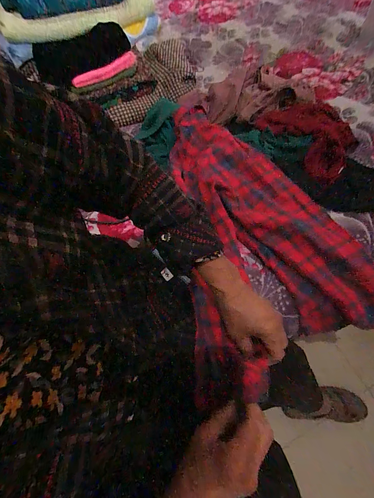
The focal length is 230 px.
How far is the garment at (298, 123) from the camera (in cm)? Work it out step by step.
Opposite edges: (265, 111), (338, 176)
True span ≈ 25.1 cm
Span in the image = √((338 − 265)² + (176 − 111)²) = 98 px
Distance from the camera = focal length × true span / span in the image = 230 × 25.1 / 98 = 58.9 cm
